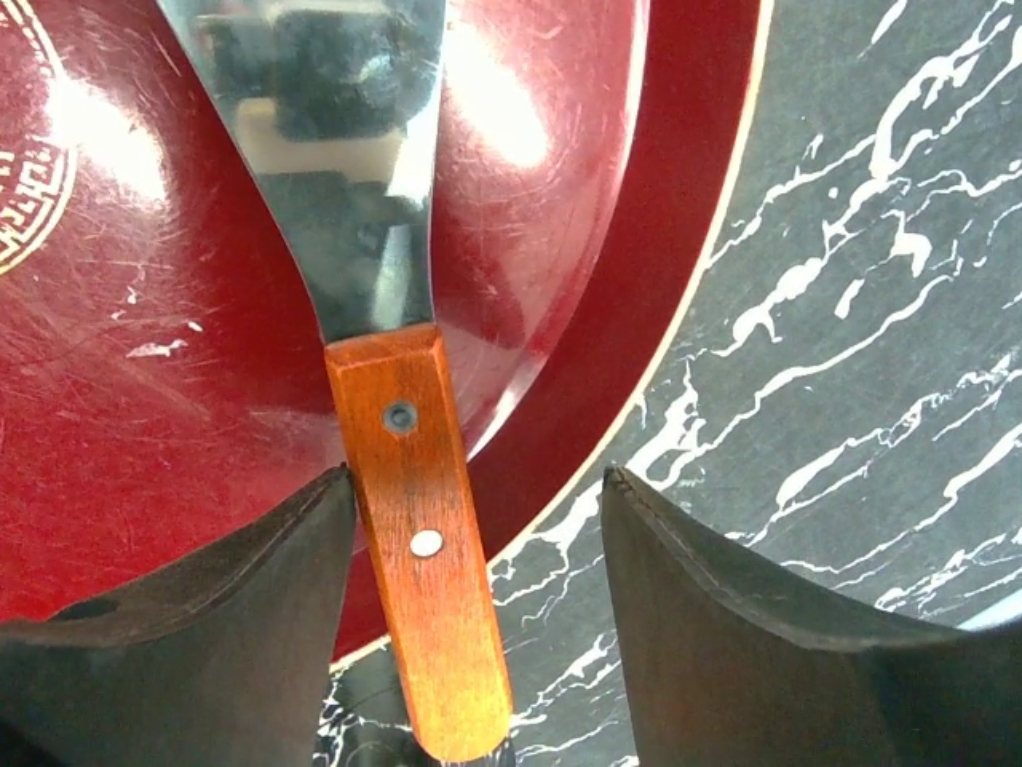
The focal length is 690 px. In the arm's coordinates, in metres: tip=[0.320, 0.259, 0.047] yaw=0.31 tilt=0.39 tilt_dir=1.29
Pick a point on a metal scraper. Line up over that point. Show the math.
Metal scraper: pixel (422, 544)
Where the gripper would land: (448, 472)
Gap right in the image ≈ -0.007 m
Gap up in the image ≈ -0.012 m
Image right, in the arm's axes = (cos(yaw), sin(yaw)) = (cos(0.31), sin(0.31)) = (0.952, 0.305)
Image up, in the arm's axes = (-sin(yaw), cos(yaw)) = (-0.305, 0.952)
Move = gap right × image right + gap up × image up = -0.007 × (0.952, 0.305) + (-0.012) × (-0.305, 0.952) = (-0.003, -0.014) m
New position = tip + move = (0.320, 0.259) + (-0.003, -0.014) = (0.317, 0.245) m
Distance to move = √((-0.003)² + (-0.014)²) = 0.014 m
Lined up to begin with (within 0.02 m)? 0.014 < 0.02, so yes
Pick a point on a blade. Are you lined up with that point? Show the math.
Blade: pixel (318, 144)
Where the gripper would land: (448, 472)
Gap right in the image ≈ -0.018 m
Gap up in the image ≈ 0.067 m
Image right, in the arm's axes = (cos(yaw), sin(yaw)) = (cos(0.31), sin(0.31)) = (0.952, 0.305)
Image up, in the arm's axes = (-sin(yaw), cos(yaw)) = (-0.305, 0.952)
Move = gap right × image right + gap up × image up = -0.018 × (0.952, 0.305) + 0.067 × (-0.305, 0.952) = (-0.038, 0.058) m
New position = tip + move = (0.320, 0.259) + (-0.038, 0.058) = (0.282, 0.317) m
Distance to move = √((-0.038)² + 0.058²) = 0.069 m
Lined up (within 0.02 m)? 0.069 ≥ 0.02, so no
